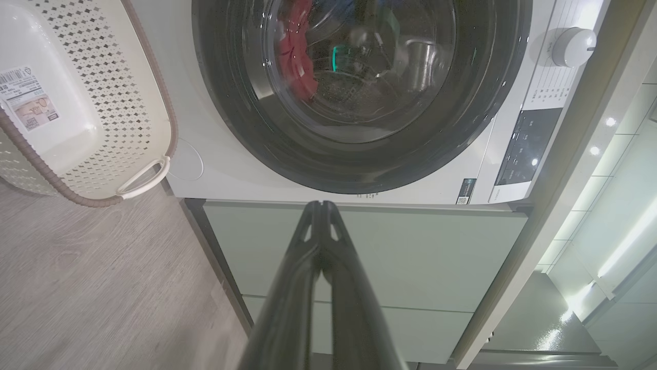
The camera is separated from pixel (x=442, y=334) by 93 cm.
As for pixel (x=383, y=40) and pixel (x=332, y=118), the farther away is pixel (x=332, y=118).
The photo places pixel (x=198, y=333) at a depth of 83 cm.
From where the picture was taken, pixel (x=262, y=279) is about 87 cm away.
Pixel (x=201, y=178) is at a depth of 61 cm.
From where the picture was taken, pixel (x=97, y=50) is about 41 cm away.
